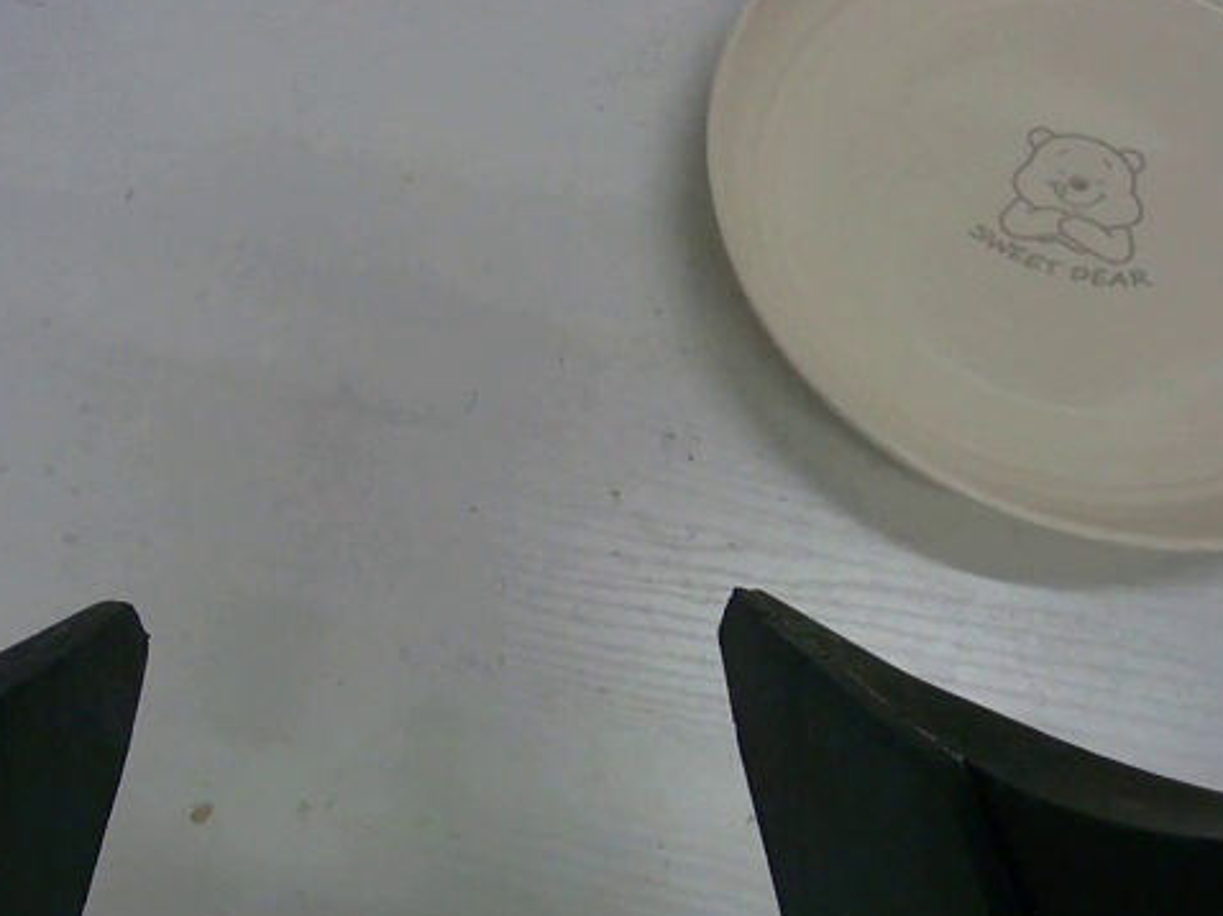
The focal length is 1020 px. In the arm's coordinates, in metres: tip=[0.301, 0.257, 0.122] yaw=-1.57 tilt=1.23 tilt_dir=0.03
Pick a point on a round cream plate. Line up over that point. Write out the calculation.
Round cream plate: at (999, 98)
Going straight down, the gripper lands at: (480, 712)
Gap right in the picture ≈ 0.147 m
Gap up in the picture ≈ 0.162 m
Picture right, in the arm's axes = (cos(yaw), sin(yaw)) = (cos(-1.57), sin(-1.57)) = (0.001, -1.000)
Picture up, in the arm's axes = (-sin(yaw), cos(yaw)) = (1.000, 0.001)
Move = gap right * picture right + gap up * picture up = 0.147 * (0.001, -1.000) + 0.162 * (1.000, 0.001) = (0.162, -0.147) m
New position = tip + move = (0.301, 0.257) + (0.162, -0.147) = (0.463, 0.110) m
Distance to move = sqrt(0.162^2 + (-0.147)^2) = 0.219 m
Already lined up (within 0.02 m)? 0.219 >= 0.02, so no
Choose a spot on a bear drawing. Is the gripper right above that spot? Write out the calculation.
Bear drawing: at (1078, 200)
Going straight down, the gripper lands at: (480, 712)
Gap right in the picture ≈ 0.162 m
Gap up in the picture ≈ 0.129 m
Picture right, in the arm's axes = (cos(yaw), sin(yaw)) = (cos(-1.57), sin(-1.57)) = (0.001, -1.000)
Picture up, in the arm's axes = (-sin(yaw), cos(yaw)) = (1.000, 0.001)
Move = gap right * picture right + gap up * picture up = 0.162 * (0.001, -1.000) + 0.129 * (1.000, 0.001) = (0.129, -0.162) m
New position = tip + move = (0.301, 0.257) + (0.129, -0.162) = (0.430, 0.095) m
Distance to move = sqrt(0.129^2 + (-0.162)^2) = 0.207 m
Lined up (within 0.02 m)? 0.207 >= 0.02, so no
